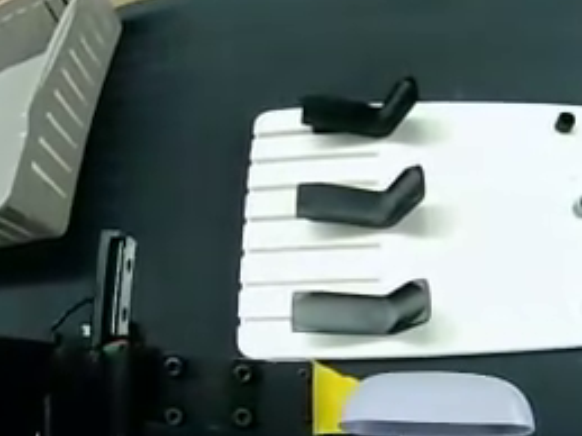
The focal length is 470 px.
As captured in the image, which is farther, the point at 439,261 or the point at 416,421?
the point at 439,261

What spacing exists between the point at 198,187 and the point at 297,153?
0.070 metres

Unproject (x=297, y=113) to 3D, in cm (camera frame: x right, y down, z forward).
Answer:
(0.3, -6.9, 30.9)

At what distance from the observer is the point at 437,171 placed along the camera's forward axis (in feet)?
0.887

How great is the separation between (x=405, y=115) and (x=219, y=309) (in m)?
0.156

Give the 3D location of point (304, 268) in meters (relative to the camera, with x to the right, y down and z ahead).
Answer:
(0.007, 0.028, 0.265)

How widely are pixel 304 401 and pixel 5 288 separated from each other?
1.015 ft

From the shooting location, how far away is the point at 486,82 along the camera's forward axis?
0.988 feet

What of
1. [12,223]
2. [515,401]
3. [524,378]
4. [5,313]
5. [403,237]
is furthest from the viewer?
[5,313]

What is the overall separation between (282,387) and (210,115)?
10.02 inches

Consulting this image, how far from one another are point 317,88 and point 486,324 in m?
0.195

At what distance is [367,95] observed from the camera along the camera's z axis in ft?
1.032

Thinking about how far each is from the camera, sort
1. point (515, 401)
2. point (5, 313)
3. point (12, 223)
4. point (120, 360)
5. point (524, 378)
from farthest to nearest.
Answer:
1. point (5, 313)
2. point (12, 223)
3. point (524, 378)
4. point (120, 360)
5. point (515, 401)

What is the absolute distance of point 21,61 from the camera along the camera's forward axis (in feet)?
1.445

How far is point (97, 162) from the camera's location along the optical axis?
1.139 feet

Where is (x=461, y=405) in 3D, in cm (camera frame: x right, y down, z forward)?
(3.8, 4.2, 9.5)

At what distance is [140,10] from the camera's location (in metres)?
0.422

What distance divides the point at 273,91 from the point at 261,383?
252 millimetres

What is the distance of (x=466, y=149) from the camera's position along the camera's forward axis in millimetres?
273

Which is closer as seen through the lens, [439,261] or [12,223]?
[439,261]

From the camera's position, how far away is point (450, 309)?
0.779 feet

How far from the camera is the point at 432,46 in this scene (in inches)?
12.75

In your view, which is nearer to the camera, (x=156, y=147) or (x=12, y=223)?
(x=12, y=223)
